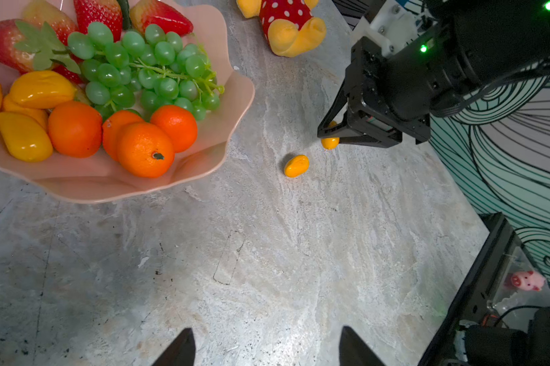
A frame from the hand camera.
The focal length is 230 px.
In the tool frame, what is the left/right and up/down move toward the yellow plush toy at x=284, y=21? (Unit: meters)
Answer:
right: 0.028 meters, up: 0.161 meters
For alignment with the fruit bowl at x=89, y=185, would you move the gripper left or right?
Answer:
left
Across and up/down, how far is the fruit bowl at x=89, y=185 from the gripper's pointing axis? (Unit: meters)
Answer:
left: 0.133 meters, up: 0.025 meters
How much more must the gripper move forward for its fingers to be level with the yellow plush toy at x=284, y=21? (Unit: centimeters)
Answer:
roughly 32.0 centimeters
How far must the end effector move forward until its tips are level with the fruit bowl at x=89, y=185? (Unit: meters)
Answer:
roughly 0.101 meters
